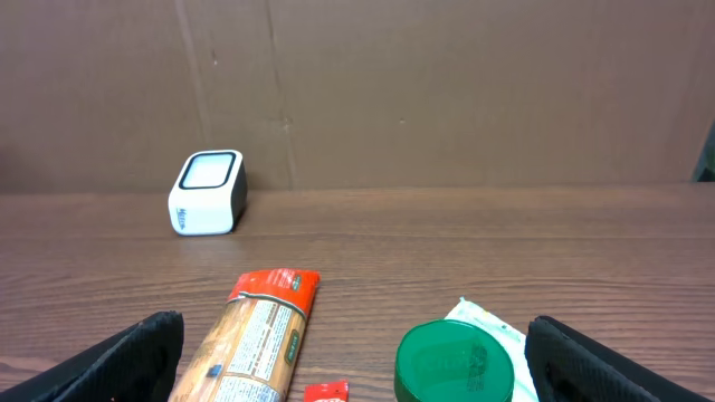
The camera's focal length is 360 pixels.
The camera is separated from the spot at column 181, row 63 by fifty-eight centimetres.
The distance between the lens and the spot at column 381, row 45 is fifty-five centimetres.
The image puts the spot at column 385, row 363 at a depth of thirty centimetres.
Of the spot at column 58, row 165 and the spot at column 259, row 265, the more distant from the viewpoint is the spot at column 58, row 165.
